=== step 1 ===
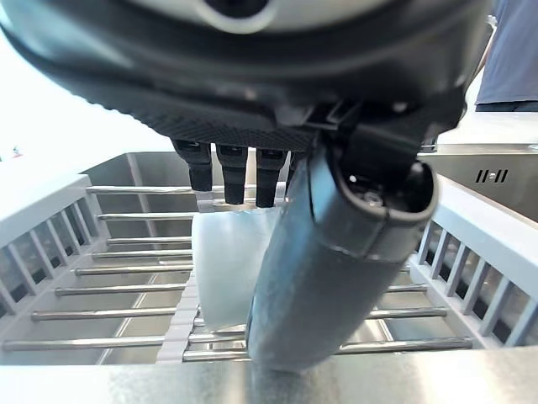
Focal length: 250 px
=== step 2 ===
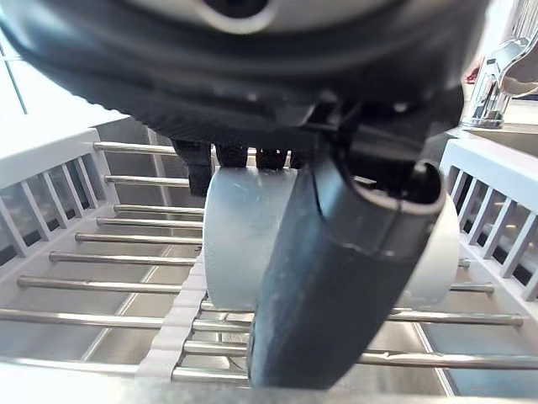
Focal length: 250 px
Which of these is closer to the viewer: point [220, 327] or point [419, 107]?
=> point [419, 107]
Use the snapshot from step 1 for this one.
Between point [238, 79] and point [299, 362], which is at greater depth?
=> point [299, 362]
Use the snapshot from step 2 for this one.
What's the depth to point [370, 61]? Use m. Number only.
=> 0.047
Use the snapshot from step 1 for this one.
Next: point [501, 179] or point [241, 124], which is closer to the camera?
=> point [241, 124]
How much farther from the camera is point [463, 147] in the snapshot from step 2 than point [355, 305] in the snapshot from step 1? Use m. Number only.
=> 0.171
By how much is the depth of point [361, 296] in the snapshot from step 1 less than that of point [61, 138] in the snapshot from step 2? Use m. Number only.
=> 0.162
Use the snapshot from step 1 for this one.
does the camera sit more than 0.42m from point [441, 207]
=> no
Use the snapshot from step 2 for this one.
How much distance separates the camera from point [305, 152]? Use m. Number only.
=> 0.073
